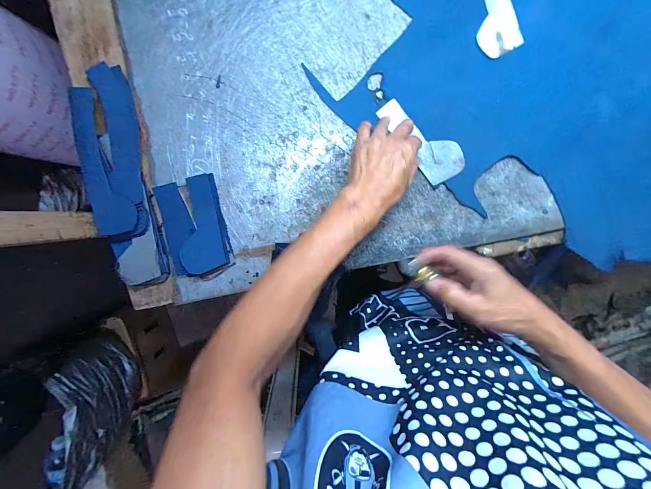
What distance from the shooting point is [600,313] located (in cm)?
134.7

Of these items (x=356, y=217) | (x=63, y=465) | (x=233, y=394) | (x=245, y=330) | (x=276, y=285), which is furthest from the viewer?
(x=63, y=465)

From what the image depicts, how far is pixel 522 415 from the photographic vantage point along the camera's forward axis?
0.768ft

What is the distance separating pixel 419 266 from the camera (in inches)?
13.60

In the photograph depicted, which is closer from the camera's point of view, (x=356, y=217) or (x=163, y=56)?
(x=356, y=217)

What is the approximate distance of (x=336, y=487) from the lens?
0.20 m

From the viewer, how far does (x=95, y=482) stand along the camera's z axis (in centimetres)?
103.2

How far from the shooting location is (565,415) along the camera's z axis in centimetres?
24.1

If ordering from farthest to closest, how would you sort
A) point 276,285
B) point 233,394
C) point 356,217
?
point 356,217 > point 276,285 > point 233,394

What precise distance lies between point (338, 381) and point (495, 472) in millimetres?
149

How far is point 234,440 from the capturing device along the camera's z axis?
0.675 ft

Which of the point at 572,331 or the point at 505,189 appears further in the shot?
the point at 505,189

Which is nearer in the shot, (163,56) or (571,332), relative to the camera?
(571,332)

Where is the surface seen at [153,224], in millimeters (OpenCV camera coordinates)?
(-259, -30, 441)

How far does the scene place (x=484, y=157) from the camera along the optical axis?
1.391 feet

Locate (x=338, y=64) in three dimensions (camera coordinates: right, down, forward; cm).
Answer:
(1.9, -26.2, 42.5)

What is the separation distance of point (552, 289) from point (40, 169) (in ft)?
6.93

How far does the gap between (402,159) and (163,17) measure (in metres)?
0.40

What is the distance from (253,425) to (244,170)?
0.33 meters

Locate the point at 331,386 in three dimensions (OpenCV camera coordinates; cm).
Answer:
(0.6, 14.4, 29.7)

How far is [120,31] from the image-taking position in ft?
1.40

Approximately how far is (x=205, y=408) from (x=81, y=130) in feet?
1.42

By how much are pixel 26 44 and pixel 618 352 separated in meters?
2.21
